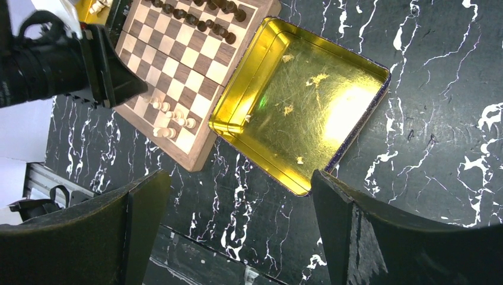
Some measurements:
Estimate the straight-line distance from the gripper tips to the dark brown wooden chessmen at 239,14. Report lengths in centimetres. About 29.8 centimetres
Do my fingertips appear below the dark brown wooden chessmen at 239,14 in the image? Yes
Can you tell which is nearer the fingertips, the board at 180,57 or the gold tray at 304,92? The gold tray
